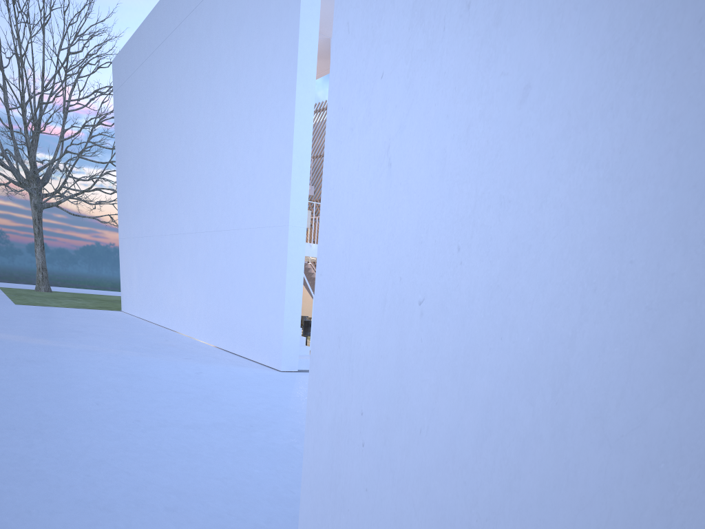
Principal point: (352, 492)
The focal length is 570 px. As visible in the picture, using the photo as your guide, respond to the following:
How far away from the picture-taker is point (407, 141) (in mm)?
952

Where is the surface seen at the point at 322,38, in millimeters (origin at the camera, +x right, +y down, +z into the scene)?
(-369, -5589, 6974)

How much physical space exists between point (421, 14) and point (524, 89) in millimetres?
289

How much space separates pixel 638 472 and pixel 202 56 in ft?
27.1

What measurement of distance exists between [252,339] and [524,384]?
5.98 meters

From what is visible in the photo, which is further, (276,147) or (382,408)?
(276,147)

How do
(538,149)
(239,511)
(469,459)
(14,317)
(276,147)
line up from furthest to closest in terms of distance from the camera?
(14,317)
(276,147)
(239,511)
(469,459)
(538,149)

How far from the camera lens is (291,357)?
5.88 metres

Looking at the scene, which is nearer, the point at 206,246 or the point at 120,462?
the point at 120,462

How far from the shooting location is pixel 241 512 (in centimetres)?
223

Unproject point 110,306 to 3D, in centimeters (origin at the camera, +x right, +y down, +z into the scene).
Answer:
(-544, -417, 1274)

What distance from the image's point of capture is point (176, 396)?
13.8 ft

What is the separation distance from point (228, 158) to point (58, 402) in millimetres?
4266

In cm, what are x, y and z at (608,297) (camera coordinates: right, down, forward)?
(31, -23, 68)

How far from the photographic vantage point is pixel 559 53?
27.7 inches

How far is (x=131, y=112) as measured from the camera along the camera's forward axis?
9577 mm

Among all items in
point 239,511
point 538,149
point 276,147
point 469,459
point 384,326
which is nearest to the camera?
point 538,149

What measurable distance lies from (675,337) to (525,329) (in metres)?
0.21

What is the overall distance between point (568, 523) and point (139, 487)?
2010 millimetres

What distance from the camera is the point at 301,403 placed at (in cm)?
442

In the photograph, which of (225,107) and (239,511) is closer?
(239,511)

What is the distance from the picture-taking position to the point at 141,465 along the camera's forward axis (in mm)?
2655

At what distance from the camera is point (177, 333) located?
8.58 metres
